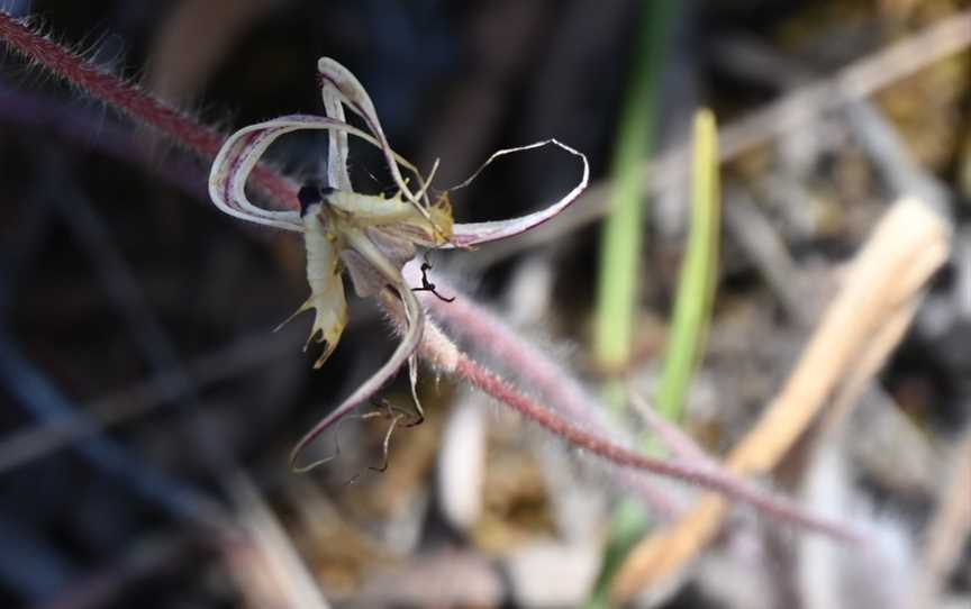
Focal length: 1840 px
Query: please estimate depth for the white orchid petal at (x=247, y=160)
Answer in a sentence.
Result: The range from the camera to the white orchid petal at (x=247, y=160) is 12.5 cm.
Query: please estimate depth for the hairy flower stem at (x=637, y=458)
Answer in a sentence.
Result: The range from the camera to the hairy flower stem at (x=637, y=458) is 14.1 cm.
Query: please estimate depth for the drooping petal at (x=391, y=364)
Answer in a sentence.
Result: The range from the camera to the drooping petal at (x=391, y=364) is 11.8 cm.
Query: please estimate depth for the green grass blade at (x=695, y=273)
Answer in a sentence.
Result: The range from the camera to the green grass blade at (x=695, y=273) is 17.1 cm.
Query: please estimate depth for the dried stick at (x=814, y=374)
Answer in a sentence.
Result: The range from the camera to the dried stick at (x=814, y=374) is 16.8 cm.
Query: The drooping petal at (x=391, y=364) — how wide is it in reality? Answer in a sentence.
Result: A gripper closing on the drooping petal at (x=391, y=364) needs an opening of about 0.2 cm.
